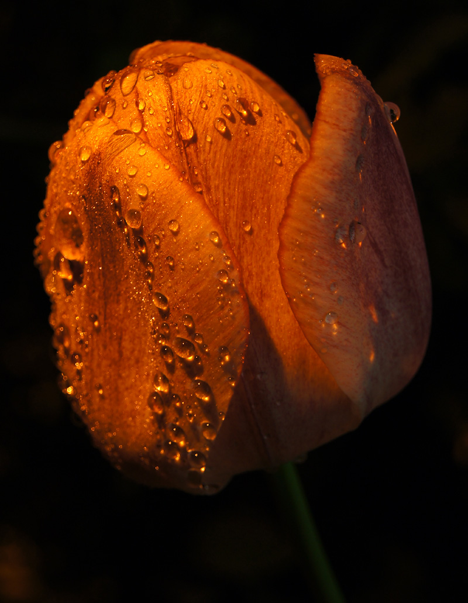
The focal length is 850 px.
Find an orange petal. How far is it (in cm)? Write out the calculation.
Location: (140, 303)
Endpoints: (95, 89), (182, 487)
Size in the image = sqrt((182 - 95)**2 + (487 - 89)**2) = 407 px
Real size ~ 5.1 cm
Distance from the camera = focal length * real size / size in the image = 850 * 5.1 / 407 = 10.7 cm
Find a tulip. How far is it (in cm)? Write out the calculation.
Location: (229, 265)
Endpoints: (216, 490), (234, 57)
Size in the image = sqrt((234 - 216)**2 + (490 - 57)**2) = 433 px
Real size ~ 5.5 cm
Distance from the camera = focal length * real size / size in the image = 850 * 5.5 / 433 = 10.8 cm
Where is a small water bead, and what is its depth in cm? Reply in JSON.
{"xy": [69, 234], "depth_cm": 11.2}
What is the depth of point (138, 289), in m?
0.105
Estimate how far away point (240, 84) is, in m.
0.109
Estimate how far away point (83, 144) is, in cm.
10.8
